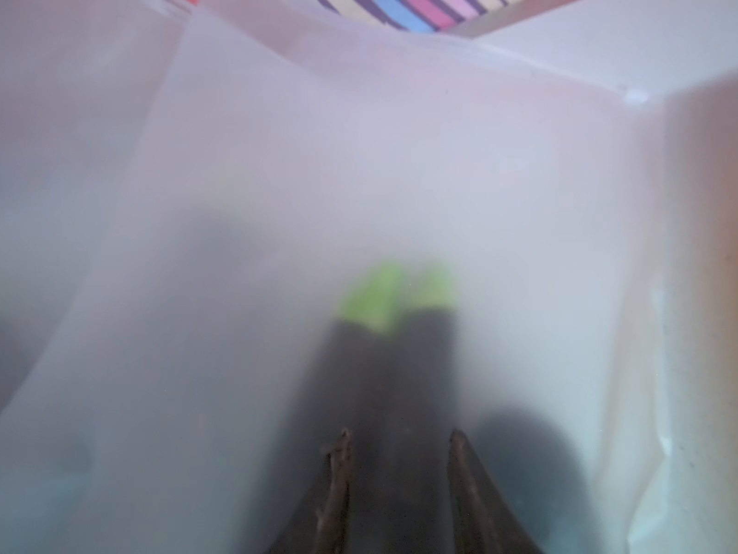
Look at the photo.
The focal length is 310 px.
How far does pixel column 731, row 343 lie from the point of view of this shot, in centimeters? It's 12 centimeters away.
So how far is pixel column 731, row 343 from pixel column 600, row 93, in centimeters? It's about 14 centimeters.
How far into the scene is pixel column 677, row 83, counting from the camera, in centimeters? The camera is 16 centimeters from pixel column 677, row 83.
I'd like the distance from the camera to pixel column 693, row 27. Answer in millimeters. Looks like 173 millimeters.
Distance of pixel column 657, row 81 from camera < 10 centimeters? no
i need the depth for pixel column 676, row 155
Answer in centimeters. That's 15 centimeters.
